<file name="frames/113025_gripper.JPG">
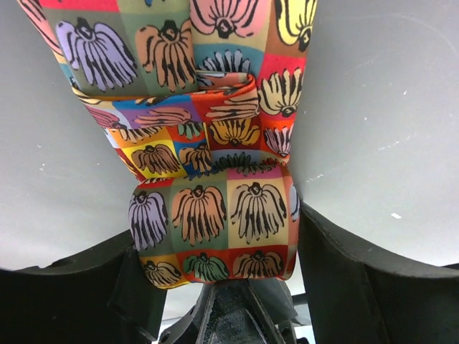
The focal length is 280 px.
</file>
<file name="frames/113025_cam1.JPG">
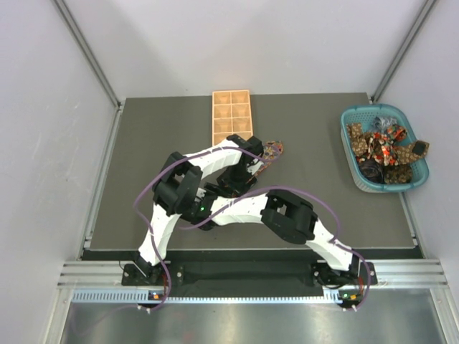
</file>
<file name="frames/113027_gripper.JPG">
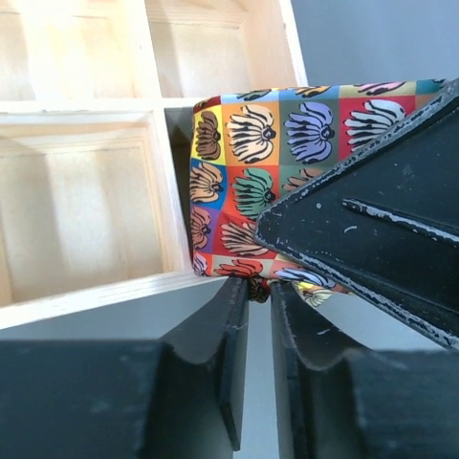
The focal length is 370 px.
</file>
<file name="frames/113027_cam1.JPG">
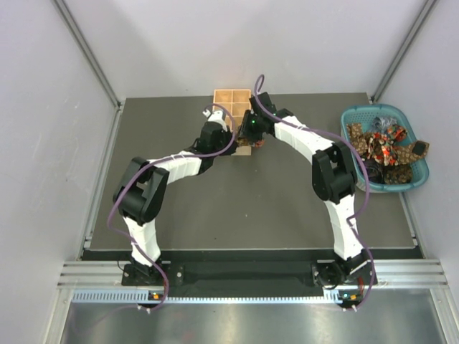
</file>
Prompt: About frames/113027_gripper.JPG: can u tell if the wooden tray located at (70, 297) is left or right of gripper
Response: It's left for the wooden tray located at (70, 297).

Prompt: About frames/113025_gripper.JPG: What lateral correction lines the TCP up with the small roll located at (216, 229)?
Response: My estimate is 6mm left.

